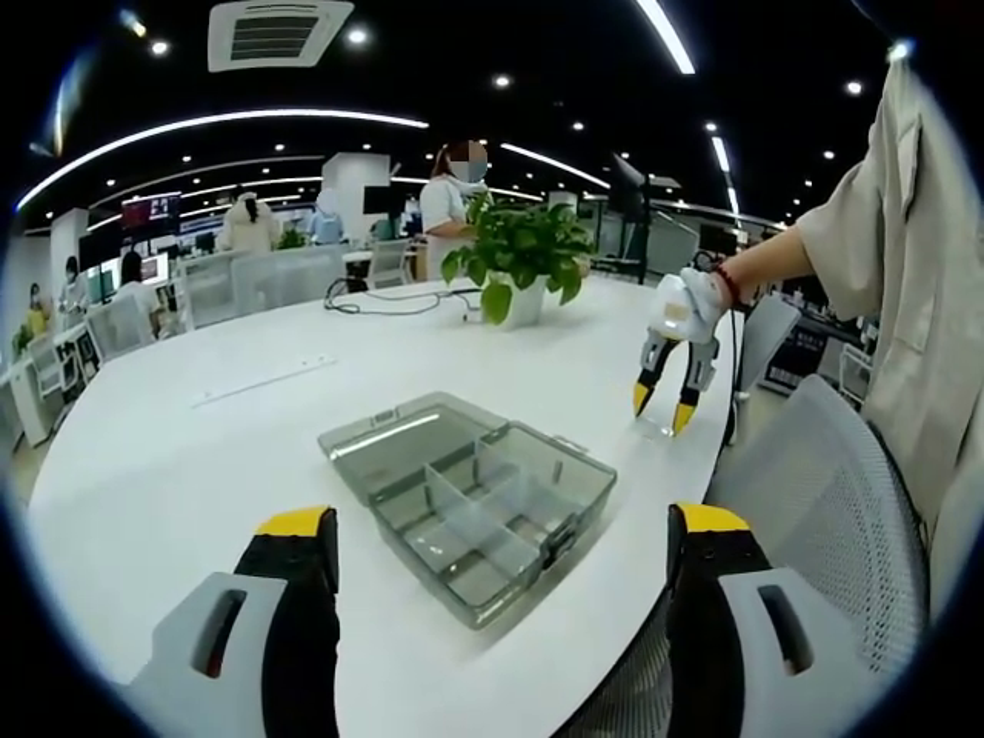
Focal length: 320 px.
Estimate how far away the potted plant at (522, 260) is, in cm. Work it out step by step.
Physical span ≈ 27.1 cm
Edges: (475, 237), (580, 289)
Span in the image = √((580 − 475)² + (289 − 237)²) = 117 px
Depth = focal length × physical span / span in the image = 320 × 27.1 / 117 = 74.1 cm
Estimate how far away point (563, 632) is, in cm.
15.5
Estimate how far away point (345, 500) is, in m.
0.25
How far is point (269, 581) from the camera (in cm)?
5.4
